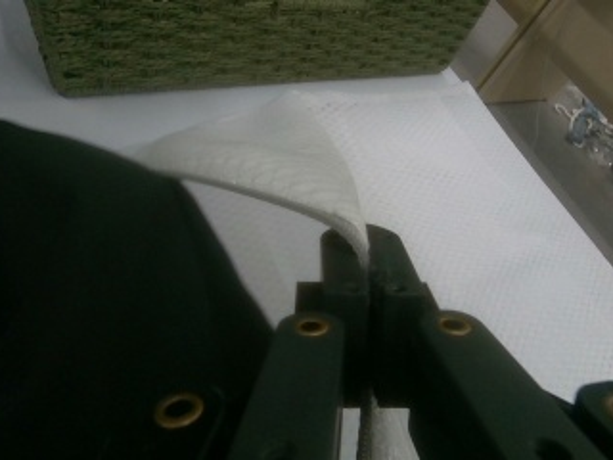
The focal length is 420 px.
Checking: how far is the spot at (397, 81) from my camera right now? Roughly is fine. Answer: 42 centimetres
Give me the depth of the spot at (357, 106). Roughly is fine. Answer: 37 centimetres
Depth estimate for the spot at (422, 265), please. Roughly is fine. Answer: 30 centimetres
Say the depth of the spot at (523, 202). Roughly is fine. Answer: 37 centimetres
